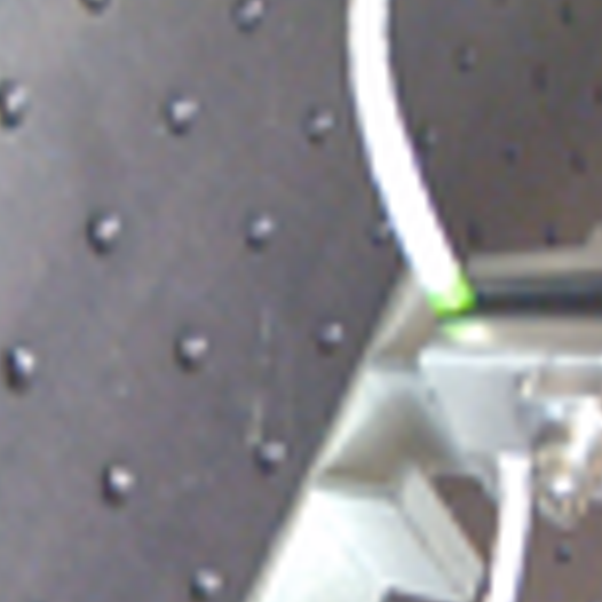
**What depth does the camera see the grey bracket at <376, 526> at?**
Roughly 16.5 centimetres.

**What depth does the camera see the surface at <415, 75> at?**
Roughly 20.2 centimetres.

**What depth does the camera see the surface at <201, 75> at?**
Roughly 16.3 centimetres.

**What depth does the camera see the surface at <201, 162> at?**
Roughly 16.3 centimetres.

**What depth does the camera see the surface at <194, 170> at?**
Roughly 16.1 centimetres.

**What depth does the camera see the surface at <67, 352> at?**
Roughly 14.3 centimetres.

